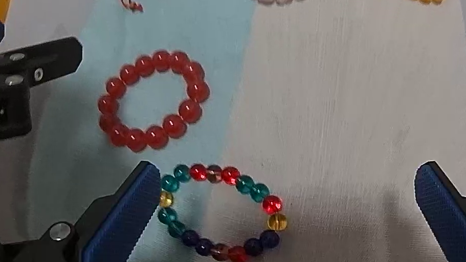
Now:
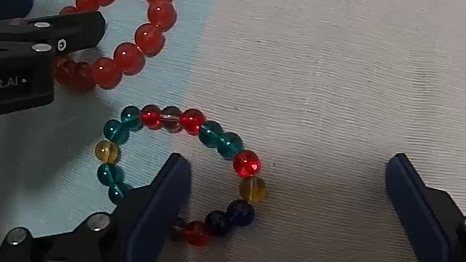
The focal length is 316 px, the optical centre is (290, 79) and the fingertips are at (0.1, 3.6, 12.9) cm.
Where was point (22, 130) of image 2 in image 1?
[83, 180]
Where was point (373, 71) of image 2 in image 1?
[361, 134]
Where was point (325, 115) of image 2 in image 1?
[326, 168]
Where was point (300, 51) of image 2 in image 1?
[306, 120]
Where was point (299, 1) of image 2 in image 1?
[305, 80]
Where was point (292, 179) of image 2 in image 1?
[303, 214]
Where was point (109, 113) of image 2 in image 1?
[162, 169]
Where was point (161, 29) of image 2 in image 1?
[198, 103]
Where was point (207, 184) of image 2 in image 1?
[242, 219]
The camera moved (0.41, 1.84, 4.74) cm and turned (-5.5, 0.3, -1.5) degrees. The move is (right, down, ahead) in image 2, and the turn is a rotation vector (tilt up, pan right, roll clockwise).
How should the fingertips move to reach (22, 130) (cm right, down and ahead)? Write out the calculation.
In image 1: (83, 180)
Lens distortion: too large to triangulate
Depth by eye ≈ 12.0 cm
Right of the camera ≈ -14.2 cm
Down from the camera ≈ 2.7 cm
From the fingertips = (right, down, depth) - fingertips = (-14.2, 2.7, 12.0) - (0.1, 3.6, 12.9) = (-14.3, -0.9, -0.9) cm
Between the fingers? no
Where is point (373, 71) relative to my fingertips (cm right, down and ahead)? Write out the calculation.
In image 1: (361, 134)
Lens distortion: small
Corrected for the turn = (361, 134) rotated by (5.5, -0.3, 1.5) degrees = (357, 105)
Disparity in y = 105 - 71 = 34 px
Pixels from centre = 105 - 79 = 26 px
Depth = (focal length × move down - pixels from centre × move ahead) / disparity = (316 × 1.84 - 26 × 4.74) / 34 = (581.44 - 123.24) / 34 = 458.2 / 34 = 13.5 cm
Right of the camera = (x - centre x) × depth / focal length = (373 - 290) × 13.5 / 316 = 3.5 cm
Down from the camera = (y - centre y) × depth / focal length = (71 - 79) × 13.5 / 316 = -0.3 cm
From the fingertips = (right, down, depth) - fingertips = (3.5, -0.3, 13.5) - (0.1, 3.6, 12.9) = (3.4, -3.9, 0.6) cm
Between the fingers? no
